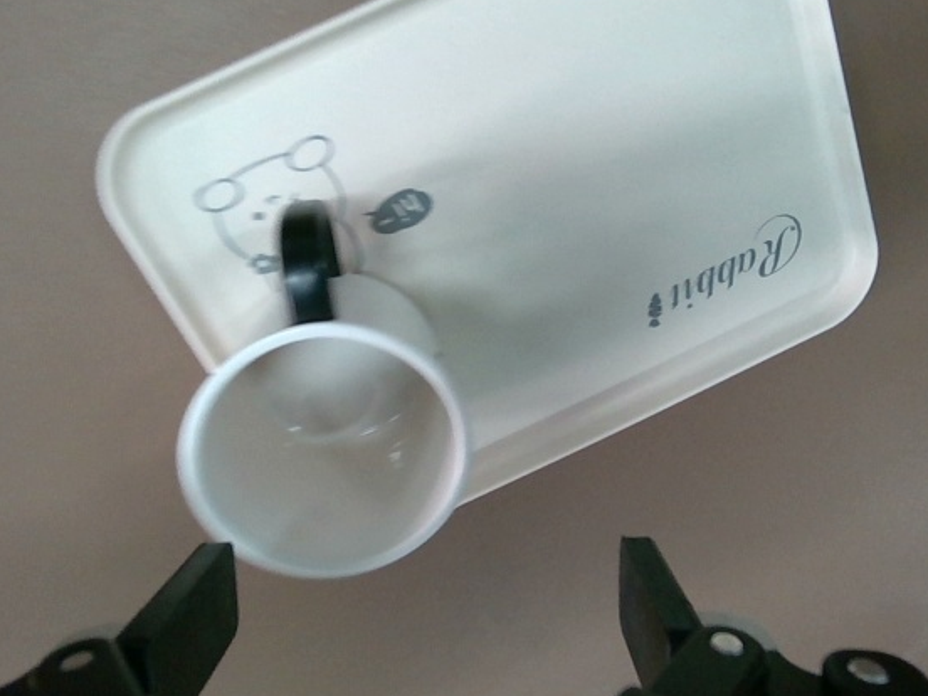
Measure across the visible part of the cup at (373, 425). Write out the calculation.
Actual size ≈ 8.7 cm
Edge pixels: (234, 356), (466, 471)
Apparent size = √((466 − 234)² + (471 − 356)²) = 259 px
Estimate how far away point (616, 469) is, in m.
0.342
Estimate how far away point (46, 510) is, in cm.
29.9
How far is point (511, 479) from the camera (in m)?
0.327
